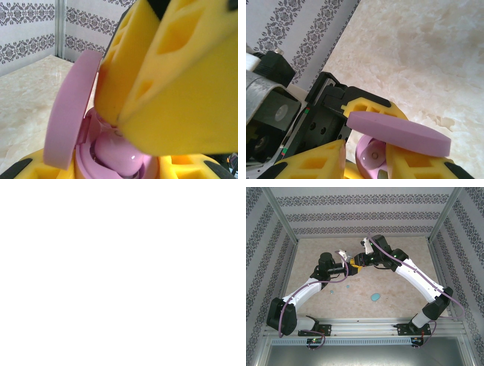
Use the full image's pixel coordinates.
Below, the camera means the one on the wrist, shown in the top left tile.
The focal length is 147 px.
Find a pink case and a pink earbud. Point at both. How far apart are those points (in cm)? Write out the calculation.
Pink case: at (85, 164), depth ≈ 6.4 cm
Pink earbud: at (115, 154), depth ≈ 5.8 cm
Gap in the image plane ≈ 1.5 cm
Depth gap = 6.4 − 5.8 = 0.6 cm
Total distance = √(gap in the image plane² + depth gap²) = √(1.5² + 0.6²) = 1.6 cm
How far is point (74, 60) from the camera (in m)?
0.830
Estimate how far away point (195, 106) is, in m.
0.031
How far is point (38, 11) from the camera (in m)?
0.608
